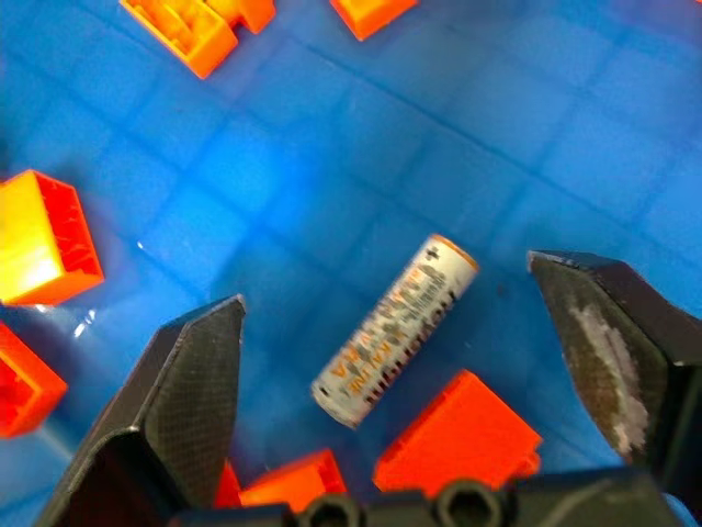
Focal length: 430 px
- Estimate the physical length of the battery from the picture. Round it. (Use "n/a" if it's out of view.)
- 2 inches
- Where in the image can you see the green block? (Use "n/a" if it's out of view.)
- n/a
